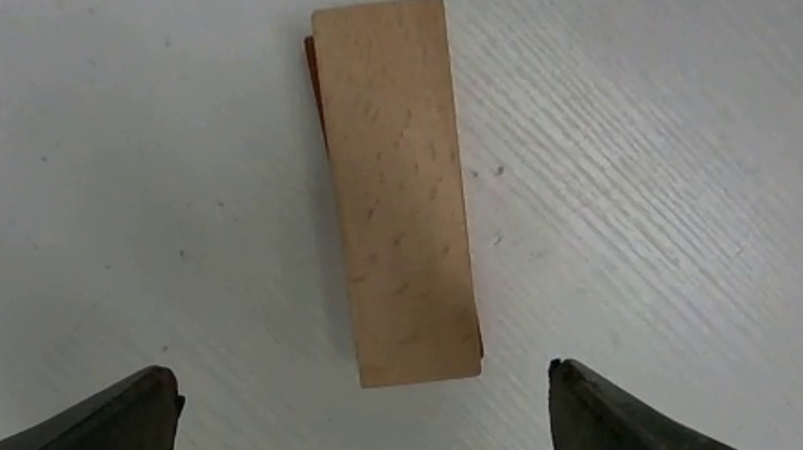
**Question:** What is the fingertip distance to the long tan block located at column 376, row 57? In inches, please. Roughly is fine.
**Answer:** About 3 in from the long tan block.

